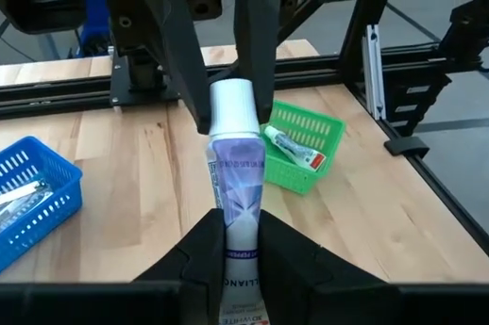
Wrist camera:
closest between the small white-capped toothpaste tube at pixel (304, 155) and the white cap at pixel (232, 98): the white cap
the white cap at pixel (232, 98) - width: 1.4 cm
